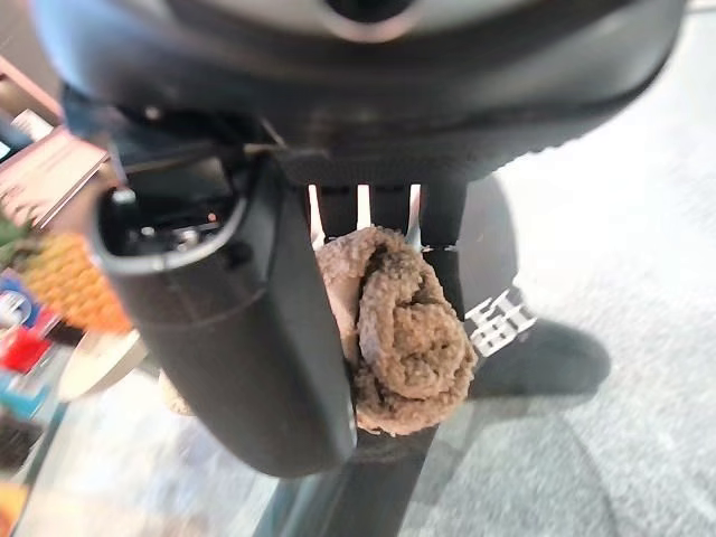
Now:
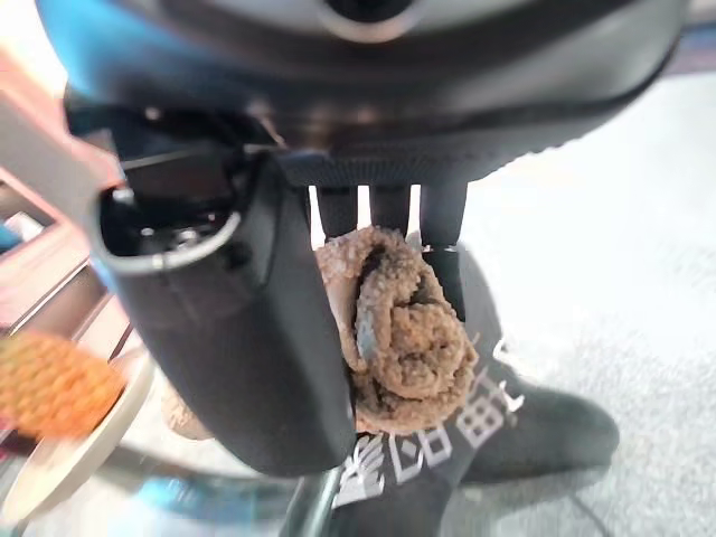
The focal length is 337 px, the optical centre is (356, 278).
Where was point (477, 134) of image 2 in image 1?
on the gripper
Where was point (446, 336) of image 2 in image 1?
moved
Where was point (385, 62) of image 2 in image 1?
on the gripper
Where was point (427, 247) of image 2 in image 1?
on the gripper
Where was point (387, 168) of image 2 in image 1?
on the gripper
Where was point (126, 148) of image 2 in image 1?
on the gripper
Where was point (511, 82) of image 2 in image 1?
on the gripper
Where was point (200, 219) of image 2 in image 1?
on the gripper
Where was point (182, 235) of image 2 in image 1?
on the gripper
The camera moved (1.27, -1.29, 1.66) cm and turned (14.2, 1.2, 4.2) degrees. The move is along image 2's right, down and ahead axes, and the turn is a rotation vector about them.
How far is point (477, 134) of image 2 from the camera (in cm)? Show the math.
In image 1: it moves with the camera, so can't triangulate
Depth by eye ~ 5.3 cm
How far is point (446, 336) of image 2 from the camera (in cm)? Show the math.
In image 1: it moved, so can't triangulate
Depth by eye ~ 9.1 cm
